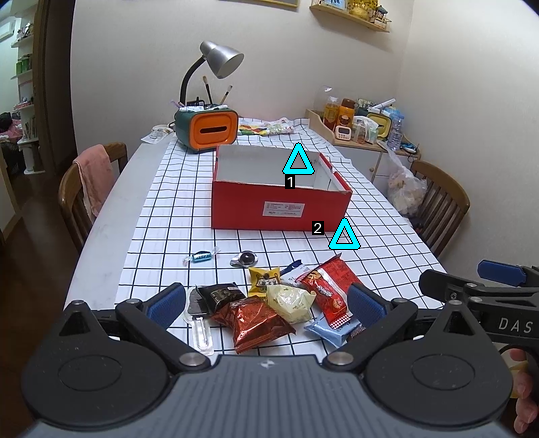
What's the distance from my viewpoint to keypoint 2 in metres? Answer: ~0.56 m
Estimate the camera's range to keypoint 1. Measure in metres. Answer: ~0.67 m
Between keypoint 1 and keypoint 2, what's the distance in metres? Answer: ~0.24 m
